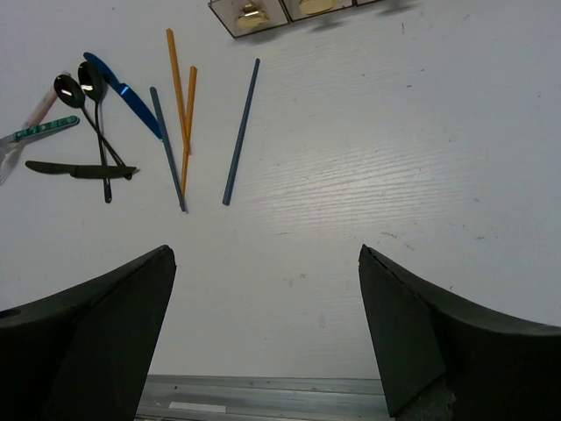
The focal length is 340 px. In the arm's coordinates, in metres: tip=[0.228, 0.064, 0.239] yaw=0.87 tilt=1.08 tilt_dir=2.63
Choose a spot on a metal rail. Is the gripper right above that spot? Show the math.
Metal rail: pixel (263, 395)
Going straight down, the gripper lands at: (345, 264)
Gap right in the picture: about -0.092 m
Gap up in the picture: about -0.142 m
Picture right, in the arm's axes = (cos(yaw), sin(yaw)) = (cos(0.87), sin(0.87)) = (0.645, 0.764)
Picture up, in the arm's axes = (-sin(yaw), cos(yaw)) = (-0.764, 0.645)
Move = gap right * picture right + gap up * picture up = -0.092 * (0.645, 0.764) + (-0.142) * (-0.764, 0.645) = (0.049, -0.162) m
New position = tip + move = (0.228, 0.064) + (0.049, -0.162) = (0.277, -0.098) m
Length of the move = sqrt(0.049^2 + (-0.162)^2) = 0.169 m
Lined up (within 0.02 m)? 0.169 >= 0.02, so no
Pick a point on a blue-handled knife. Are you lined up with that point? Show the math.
Blue-handled knife: pixel (123, 92)
Going straight down, the gripper lands at: (345, 264)
Gap right in the picture: about -0.307 m
Gap up in the picture: about 0.240 m
Picture right, in the arm's axes = (cos(yaw), sin(yaw)) = (cos(0.87), sin(0.87)) = (0.645, 0.764)
Picture up, in the arm's axes = (-sin(yaw), cos(yaw)) = (-0.764, 0.645)
Move = gap right * picture right + gap up * picture up = -0.307 * (0.645, 0.764) + 0.240 * (-0.764, 0.645) = (-0.381, -0.080) m
New position = tip + move = (0.228, 0.064) + (-0.381, -0.080) = (-0.153, -0.016) m
Length of the move = sqrt((-0.381)^2 + (-0.080)^2) = 0.389 m
Lined up (within 0.02 m)? 0.389 >= 0.02, so no
